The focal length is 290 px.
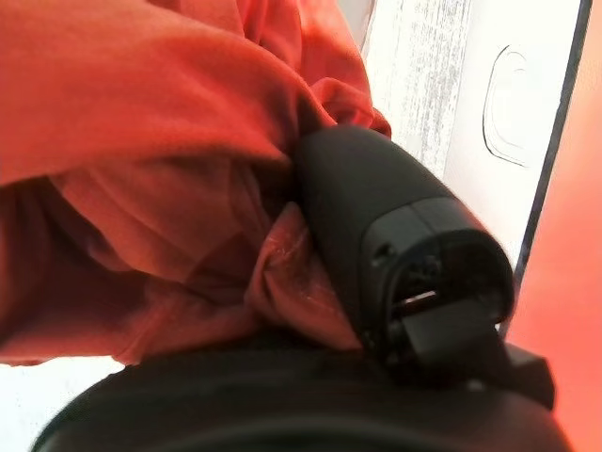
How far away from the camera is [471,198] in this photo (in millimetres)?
1570

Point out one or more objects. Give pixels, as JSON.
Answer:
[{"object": "cloth", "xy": [169, 169]}]
